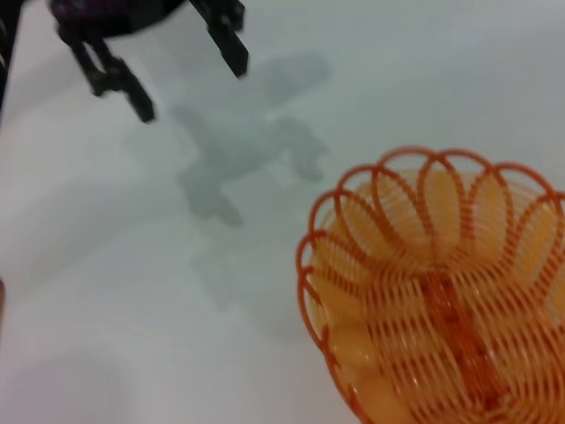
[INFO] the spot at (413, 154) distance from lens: 0.436 m
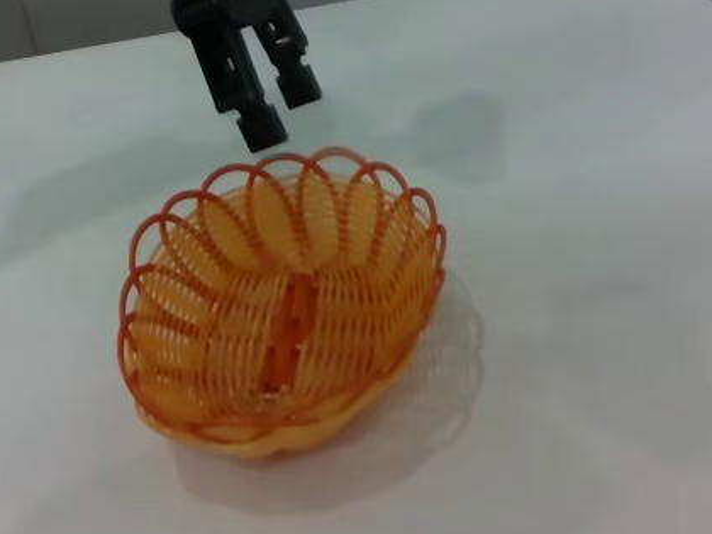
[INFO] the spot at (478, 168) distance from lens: 0.593 m
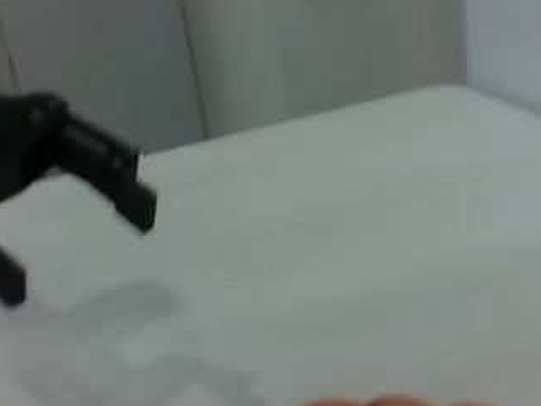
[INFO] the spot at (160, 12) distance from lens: 1.794 m
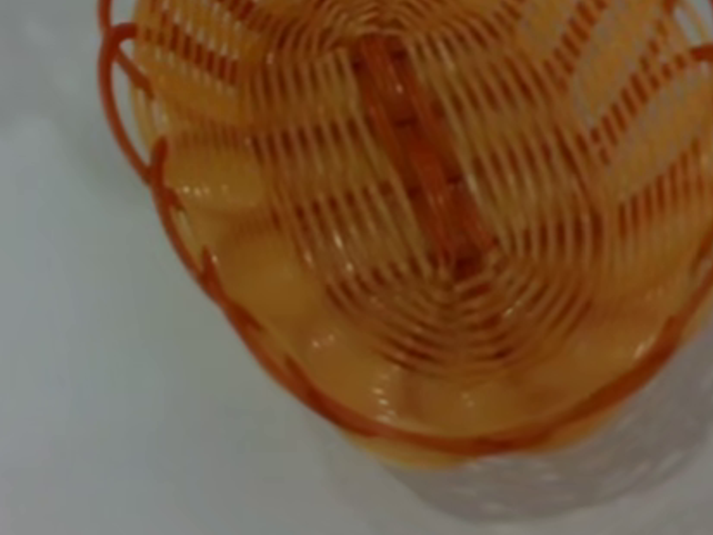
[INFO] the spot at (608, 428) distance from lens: 0.250 m
